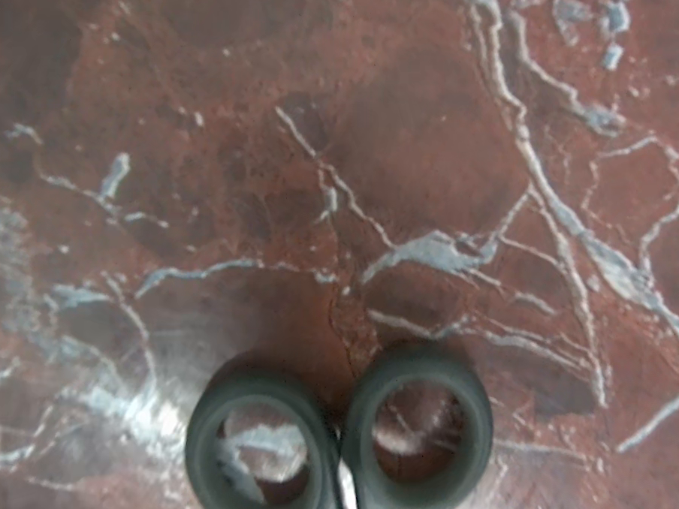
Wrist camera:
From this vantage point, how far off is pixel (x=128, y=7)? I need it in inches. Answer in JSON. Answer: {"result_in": 3.8}
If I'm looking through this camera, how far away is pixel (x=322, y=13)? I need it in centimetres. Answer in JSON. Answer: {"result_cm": 9.7}
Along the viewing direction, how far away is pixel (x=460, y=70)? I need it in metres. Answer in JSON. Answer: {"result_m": 0.099}
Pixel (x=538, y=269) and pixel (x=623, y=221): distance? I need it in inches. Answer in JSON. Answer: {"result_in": 0.8}
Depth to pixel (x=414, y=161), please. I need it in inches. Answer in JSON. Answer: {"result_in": 4.0}
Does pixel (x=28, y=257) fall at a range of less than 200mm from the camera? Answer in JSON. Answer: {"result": true}
